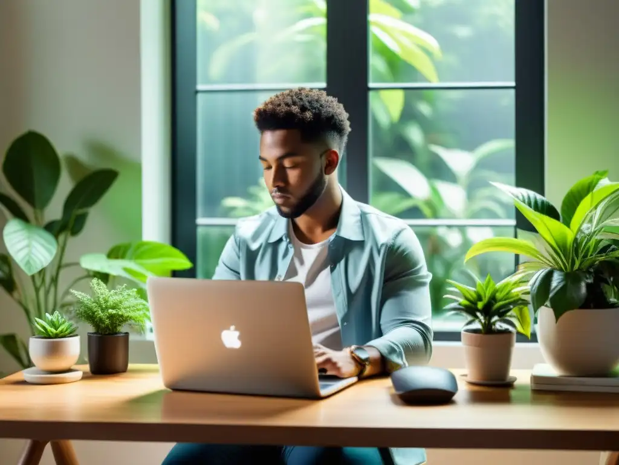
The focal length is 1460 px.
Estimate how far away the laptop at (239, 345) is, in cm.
269.5
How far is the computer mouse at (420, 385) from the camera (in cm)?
266.3
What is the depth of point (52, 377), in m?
2.87
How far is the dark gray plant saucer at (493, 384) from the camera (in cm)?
281.1
